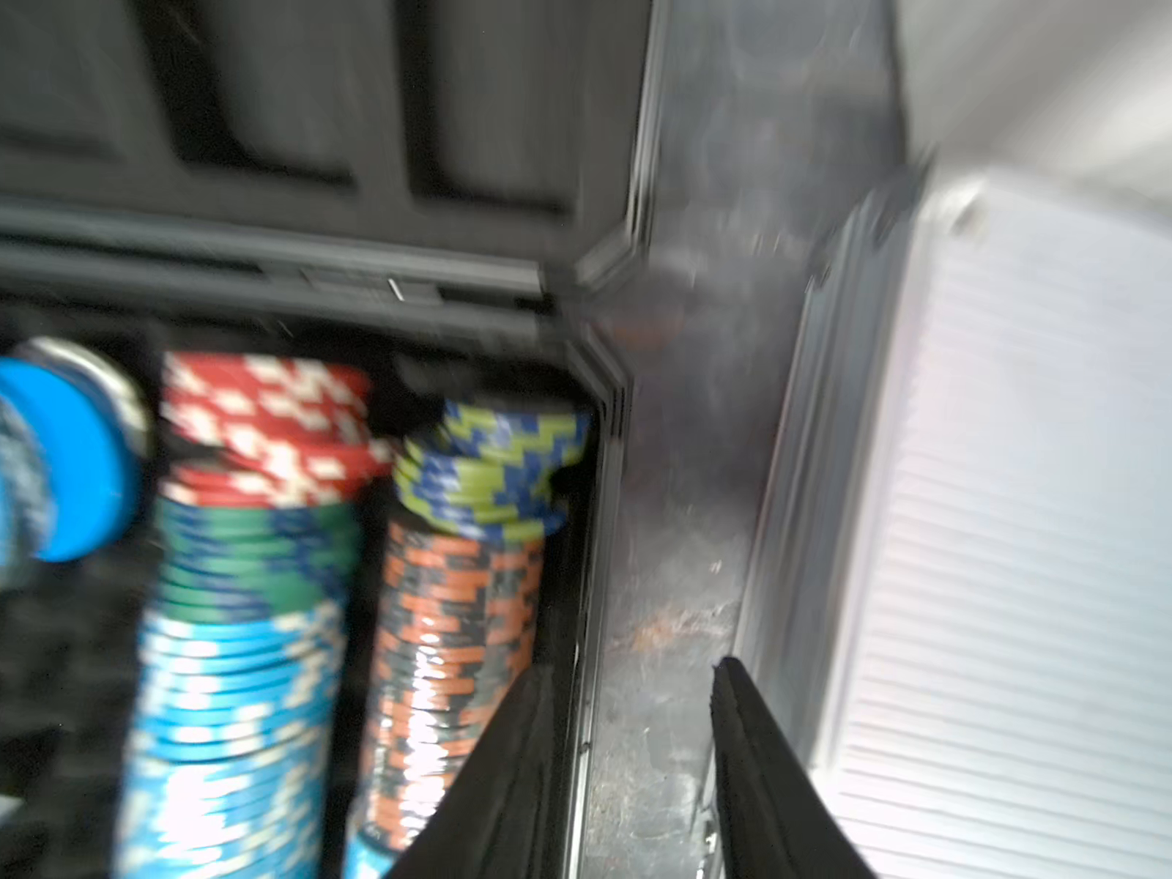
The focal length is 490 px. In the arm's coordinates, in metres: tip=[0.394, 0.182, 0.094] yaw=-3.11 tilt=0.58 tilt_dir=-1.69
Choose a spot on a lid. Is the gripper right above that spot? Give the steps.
Lid: pixel (215, 169)
Where the gripper would land: (609, 607)
Offset right in the picture ≈ -0.103 m
Offset up in the picture ≈ 0.112 m
Picture right, in the arm's axes = (cos(yaw), sin(yaw)) = (cos(-3.11), sin(-3.11)) = (-1.000, -0.032)
Picture up, in the arm's axes = (-sin(yaw), cos(yaw)) = (0.032, -1.000)
Move = offset right · picture right + offset up · picture up = -0.103 · (-1.000, -0.032) + 0.112 · (0.032, -1.000) = (0.107, -0.109) m
Goal = tip + move = (0.394, 0.182) + (0.107, -0.109) = (0.501, 0.073) m
Length of the move = √(0.107² + (-0.109)²) = 0.153 m
Lined up (within 0.02 m)? 0.153 ≥ 0.02, so no
